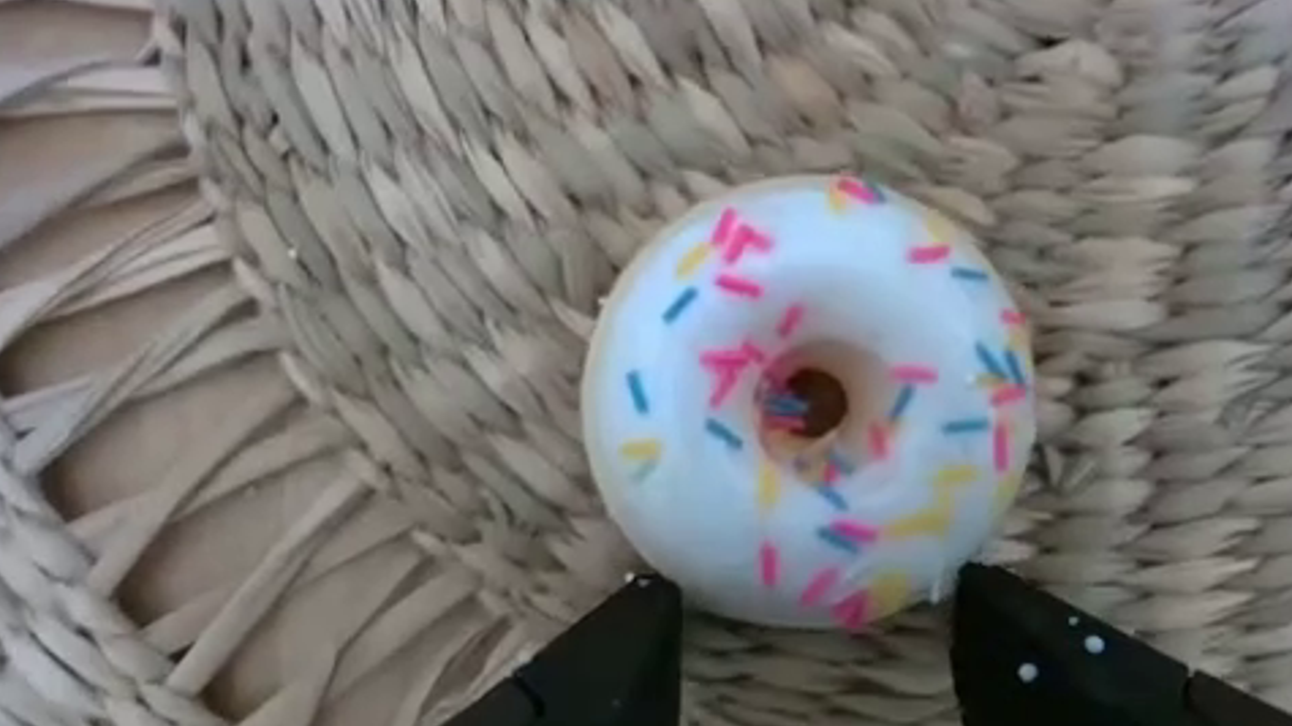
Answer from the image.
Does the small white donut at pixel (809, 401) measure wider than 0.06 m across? No
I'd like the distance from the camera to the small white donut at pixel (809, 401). Maybe 9.1 cm.
